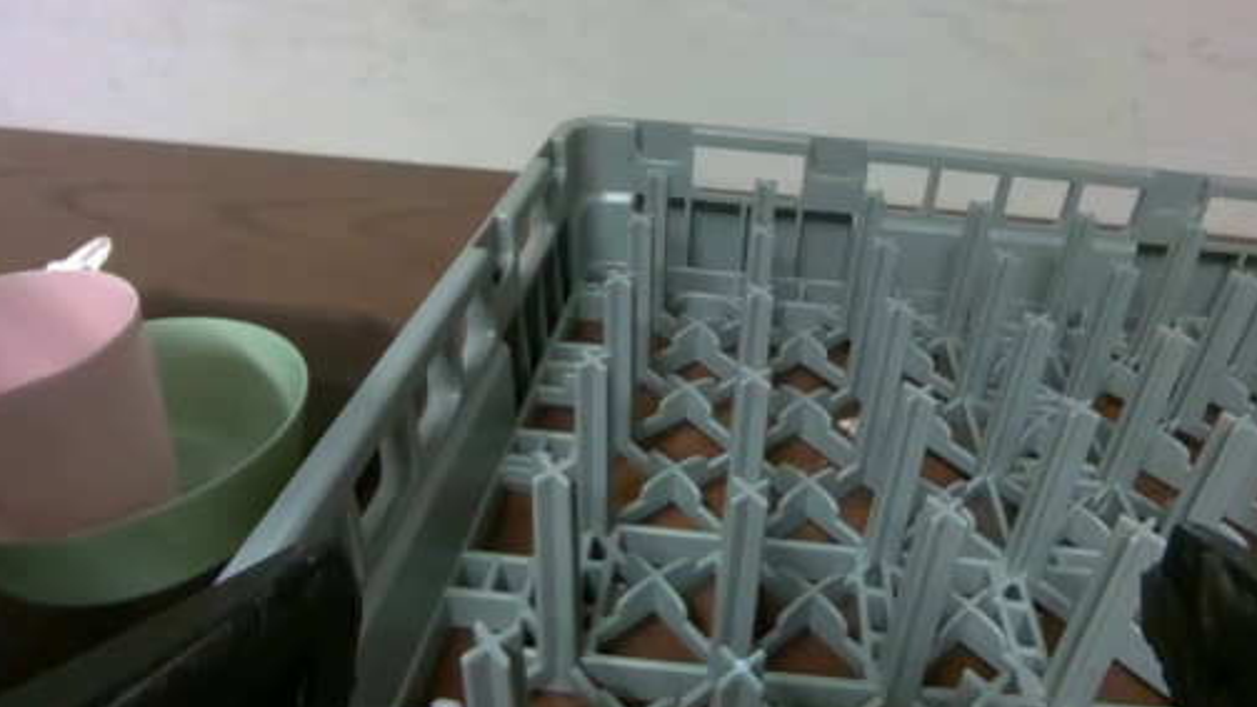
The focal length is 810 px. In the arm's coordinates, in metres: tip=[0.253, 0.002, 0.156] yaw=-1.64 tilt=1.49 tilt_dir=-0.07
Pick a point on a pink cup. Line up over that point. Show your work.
Pink cup: pixel (61, 443)
Going straight down, the gripper lands: below the picture
Gap right in the picture ~ -0.198 m
Gap up in the picture ~ 0.120 m
Picture right, in the arm's axes = (cos(yaw), sin(yaw)) = (cos(-1.64), sin(-1.64)) = (-0.069, -0.998)
Picture up, in the arm's axes = (-sin(yaw), cos(yaw)) = (0.998, -0.069)
Move = gap right * picture right + gap up * picture up = -0.198 * (-0.069, -0.998) + 0.120 * (0.998, -0.069) = (0.133, 0.189) m
Target = tip + move = (0.253, 0.002) + (0.133, 0.189) = (0.386, 0.191) m
Length of the move = sqrt(0.133**2 + 0.189**2) = 0.231 m
Lined up before moving (within 0.02 m)? 0.231 >= 0.02, so no
